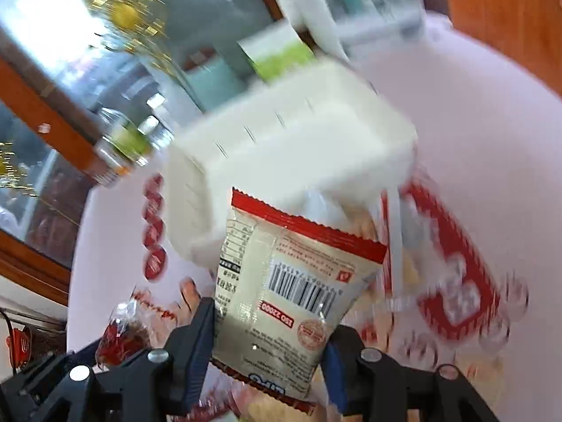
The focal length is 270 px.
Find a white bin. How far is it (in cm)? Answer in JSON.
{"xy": [284, 145], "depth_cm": 43.3}
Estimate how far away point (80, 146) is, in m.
0.600
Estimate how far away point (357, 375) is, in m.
0.069
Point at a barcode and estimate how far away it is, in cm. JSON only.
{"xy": [288, 287], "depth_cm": 9.6}
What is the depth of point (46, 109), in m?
0.480
